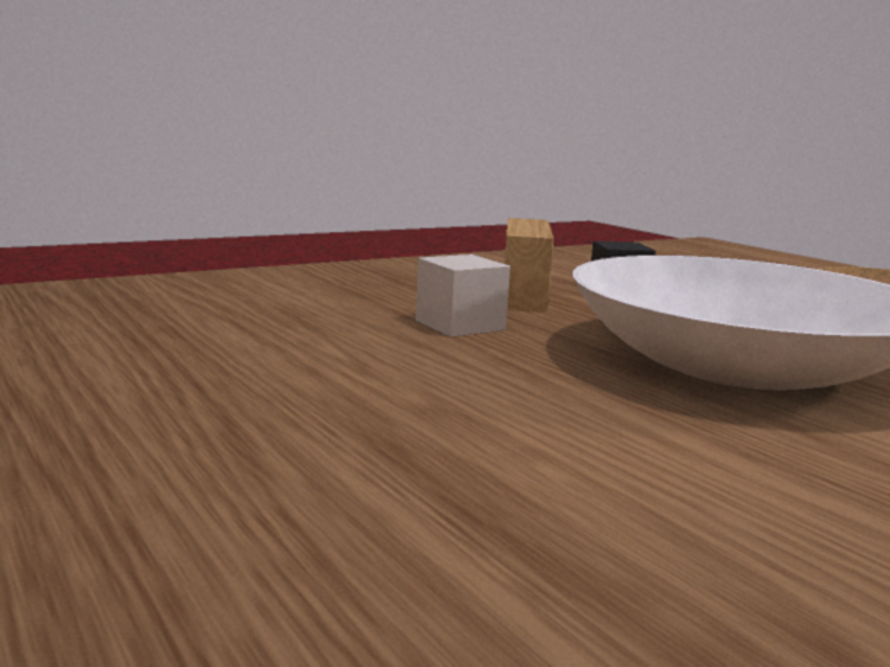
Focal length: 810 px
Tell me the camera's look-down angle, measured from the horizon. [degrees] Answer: 15
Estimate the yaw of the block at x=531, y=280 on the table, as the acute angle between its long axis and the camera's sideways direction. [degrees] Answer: 85
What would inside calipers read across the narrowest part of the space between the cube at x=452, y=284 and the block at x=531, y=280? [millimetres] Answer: 29
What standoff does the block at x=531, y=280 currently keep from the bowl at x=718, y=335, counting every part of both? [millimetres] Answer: 40
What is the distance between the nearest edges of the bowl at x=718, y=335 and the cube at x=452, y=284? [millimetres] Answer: 39
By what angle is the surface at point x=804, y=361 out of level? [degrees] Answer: 49
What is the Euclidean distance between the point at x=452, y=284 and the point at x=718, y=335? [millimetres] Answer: 157
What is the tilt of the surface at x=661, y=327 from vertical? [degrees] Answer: 33
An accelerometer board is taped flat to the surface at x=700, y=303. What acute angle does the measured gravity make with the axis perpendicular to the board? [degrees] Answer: 39
